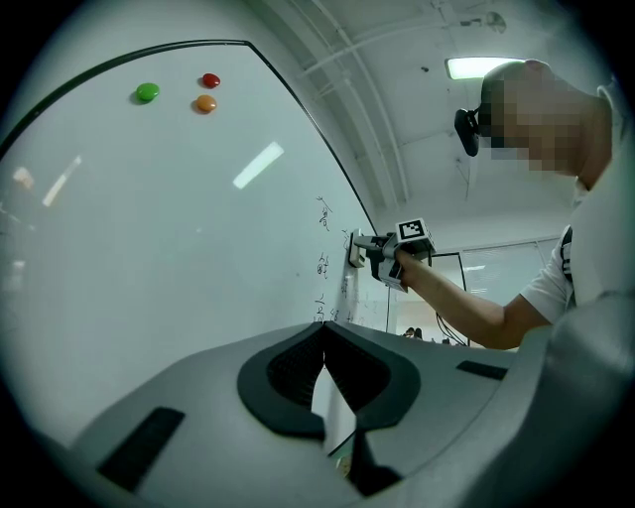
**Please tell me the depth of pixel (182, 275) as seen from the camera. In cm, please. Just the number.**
11.3

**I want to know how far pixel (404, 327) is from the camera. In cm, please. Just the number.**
332.2

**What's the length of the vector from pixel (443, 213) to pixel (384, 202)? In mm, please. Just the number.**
1019

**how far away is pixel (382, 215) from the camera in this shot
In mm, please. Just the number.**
2516

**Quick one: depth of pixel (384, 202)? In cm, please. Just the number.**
254.6

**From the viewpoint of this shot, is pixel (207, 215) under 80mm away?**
No

